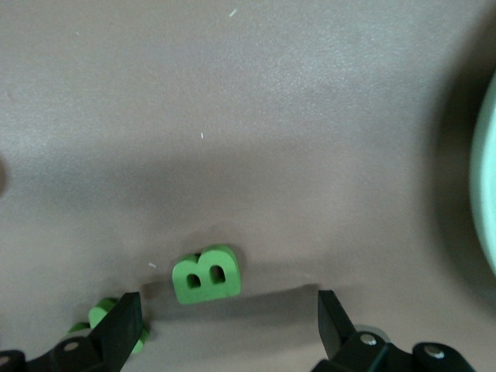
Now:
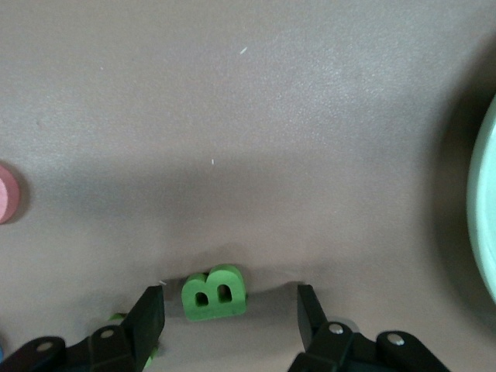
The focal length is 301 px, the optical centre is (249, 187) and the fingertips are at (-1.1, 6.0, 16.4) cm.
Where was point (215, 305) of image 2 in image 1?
[207, 287]
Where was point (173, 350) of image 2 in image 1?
[165, 334]
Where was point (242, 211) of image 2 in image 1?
[236, 195]
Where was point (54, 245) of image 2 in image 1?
[35, 228]
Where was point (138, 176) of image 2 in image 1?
[123, 152]
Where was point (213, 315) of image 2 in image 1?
[206, 297]
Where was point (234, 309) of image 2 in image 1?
[228, 290]
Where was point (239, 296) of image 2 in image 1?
[232, 277]
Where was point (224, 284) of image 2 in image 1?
[217, 265]
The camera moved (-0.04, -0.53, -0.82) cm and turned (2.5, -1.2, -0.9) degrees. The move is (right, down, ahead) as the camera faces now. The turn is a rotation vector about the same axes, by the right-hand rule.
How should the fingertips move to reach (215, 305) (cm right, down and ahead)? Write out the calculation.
Same point in image 1: (207, 287)
Lens distortion: small
Without the rotation = (207, 287) rotated by (-2.5, 1.2, 0.9) degrees = (211, 301)
Shift in x = 211 - 215 = -4 px, too small to triangulate
Depth ~ 14.7 cm
Right of the camera = (x - centre x) * depth / focal length = (215 - 249) * 14.7 / 301 = -1.7 cm
Down from the camera = (y - centre y) * depth / focal length = (305 - 187) * 14.7 / 301 = 5.8 cm
Offset = (right, down, depth) - fingertips = (-1.7, 5.8, 14.7) - (-1.1, 6.0, 16.4) = (-0.6, -0.2, -1.7) cm
If I closed now, would that point be between the fingertips? yes
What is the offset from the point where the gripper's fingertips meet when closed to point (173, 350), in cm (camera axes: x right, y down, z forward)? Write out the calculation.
Same point in image 1: (165, 334)
Lens distortion: small
Without the rotation = (165, 334) rotated by (-2.5, 1.2, 0.9) degrees = (168, 348)
Shift in x = 168 - 173 = -5 px, too small to triangulate
Depth ~ 16.0 cm
Right of the camera = (x - centre x) * depth / focal length = (173 - 249) * 16.0 / 301 = -4.0 cm
Down from the camera = (y - centre y) * depth / focal length = (350 - 187) * 16.0 / 301 = 8.7 cm
Offset = (right, down, depth) - fingertips = (-4.0, 8.7, 16.0) - (-1.1, 6.0, 16.4) = (-2.9, 2.7, -0.4) cm
If I closed now, would that point be between the fingertips? no
